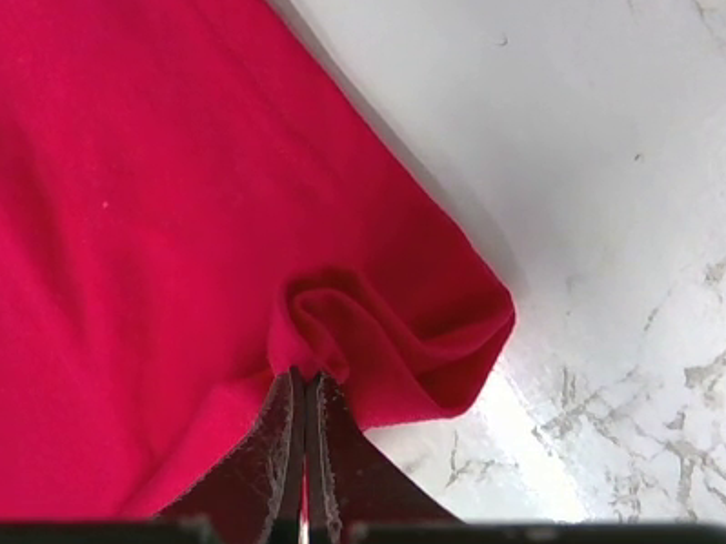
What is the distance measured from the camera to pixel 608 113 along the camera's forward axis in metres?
0.157

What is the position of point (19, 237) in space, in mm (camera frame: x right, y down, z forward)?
(-109, -11, 219)

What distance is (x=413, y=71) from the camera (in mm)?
170

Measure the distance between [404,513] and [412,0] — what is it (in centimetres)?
12.5

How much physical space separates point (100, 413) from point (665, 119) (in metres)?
0.187

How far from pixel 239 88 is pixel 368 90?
0.035 meters

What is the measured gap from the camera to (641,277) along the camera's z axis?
0.164 meters

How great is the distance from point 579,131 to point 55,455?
0.681ft

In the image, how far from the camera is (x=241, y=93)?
0.184m

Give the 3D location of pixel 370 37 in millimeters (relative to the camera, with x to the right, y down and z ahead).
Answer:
(2, -56, 172)

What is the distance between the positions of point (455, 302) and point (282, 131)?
0.062m

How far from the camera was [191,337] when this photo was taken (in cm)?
21.3

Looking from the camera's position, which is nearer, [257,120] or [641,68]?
[641,68]

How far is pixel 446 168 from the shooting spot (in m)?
0.174

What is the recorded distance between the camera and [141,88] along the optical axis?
0.641 ft

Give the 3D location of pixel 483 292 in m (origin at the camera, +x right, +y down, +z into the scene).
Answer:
(0.029, 0.005, 0.177)

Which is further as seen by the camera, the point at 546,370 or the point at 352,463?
the point at 546,370

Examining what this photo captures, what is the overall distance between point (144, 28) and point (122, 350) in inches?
3.82

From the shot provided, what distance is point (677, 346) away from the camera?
0.165 metres

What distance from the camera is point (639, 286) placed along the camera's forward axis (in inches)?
6.48

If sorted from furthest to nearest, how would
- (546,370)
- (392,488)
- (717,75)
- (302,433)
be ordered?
(546,370), (717,75), (302,433), (392,488)

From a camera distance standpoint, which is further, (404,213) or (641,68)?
(404,213)

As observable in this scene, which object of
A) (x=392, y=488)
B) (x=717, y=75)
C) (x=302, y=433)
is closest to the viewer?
(x=392, y=488)
